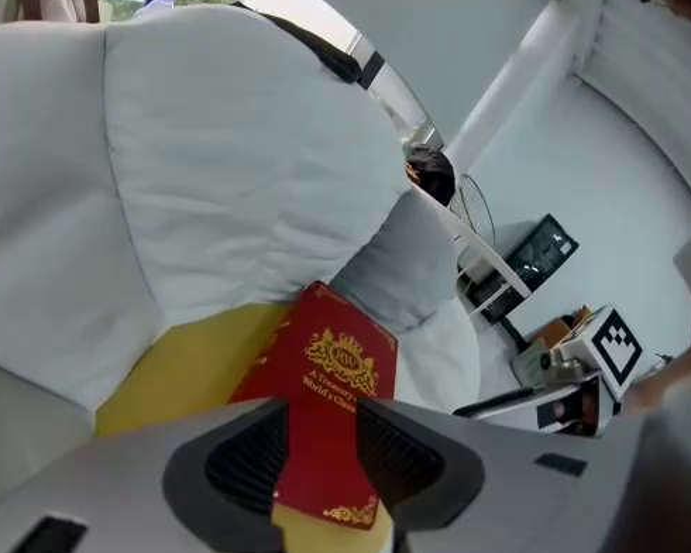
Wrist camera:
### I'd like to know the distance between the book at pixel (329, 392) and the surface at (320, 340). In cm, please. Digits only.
6.5

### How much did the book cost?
Can't tell from the photo

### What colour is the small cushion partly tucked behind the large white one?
Grey

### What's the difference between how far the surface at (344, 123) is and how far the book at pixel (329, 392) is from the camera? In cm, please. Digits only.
5.2

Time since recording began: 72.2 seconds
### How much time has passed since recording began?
72.2 seconds have passed since recording began.

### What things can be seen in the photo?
A book, cushions, gripper jaws, a black and white marker, a white wall

